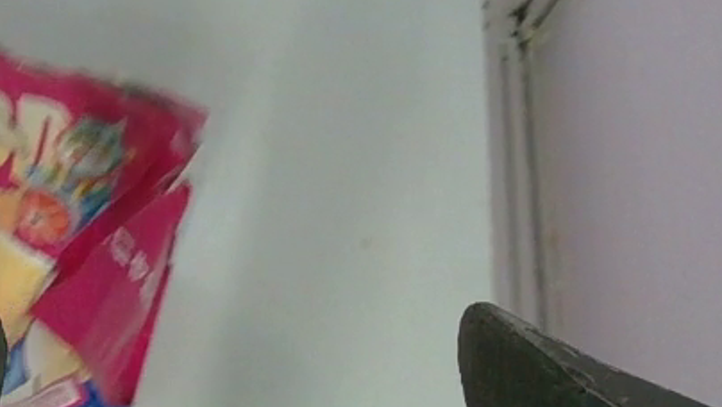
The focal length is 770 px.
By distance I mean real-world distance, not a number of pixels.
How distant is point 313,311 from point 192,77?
219 mm

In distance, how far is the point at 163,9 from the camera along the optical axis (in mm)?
642

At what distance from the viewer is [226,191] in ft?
1.85

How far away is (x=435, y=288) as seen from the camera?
1.918 ft

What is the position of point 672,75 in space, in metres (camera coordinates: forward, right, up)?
(0.602, 0.221, 0.092)

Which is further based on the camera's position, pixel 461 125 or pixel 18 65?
pixel 461 125

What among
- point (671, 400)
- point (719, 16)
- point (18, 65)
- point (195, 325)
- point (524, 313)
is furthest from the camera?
point (524, 313)

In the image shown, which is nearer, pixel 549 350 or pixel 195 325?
pixel 549 350

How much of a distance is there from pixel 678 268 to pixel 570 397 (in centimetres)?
47.0

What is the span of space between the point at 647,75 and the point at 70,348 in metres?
0.48

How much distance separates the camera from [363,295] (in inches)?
22.04

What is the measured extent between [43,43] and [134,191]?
1.248 feet

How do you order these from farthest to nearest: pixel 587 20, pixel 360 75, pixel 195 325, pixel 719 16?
1. pixel 587 20
2. pixel 360 75
3. pixel 719 16
4. pixel 195 325

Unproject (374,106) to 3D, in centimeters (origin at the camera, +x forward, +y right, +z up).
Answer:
(66.3, 0.8, 8.2)

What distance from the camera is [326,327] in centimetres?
53.5

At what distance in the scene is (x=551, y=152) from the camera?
0.74 metres

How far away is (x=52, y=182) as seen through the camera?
0.25 meters

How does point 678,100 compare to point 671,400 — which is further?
point 678,100

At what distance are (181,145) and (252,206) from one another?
0.32 m

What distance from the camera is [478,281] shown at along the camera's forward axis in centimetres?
60.3

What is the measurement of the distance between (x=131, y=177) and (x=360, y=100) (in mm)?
420

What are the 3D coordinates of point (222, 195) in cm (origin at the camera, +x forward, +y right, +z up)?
(56.3, -10.4, 0.6)

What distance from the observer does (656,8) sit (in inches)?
25.34
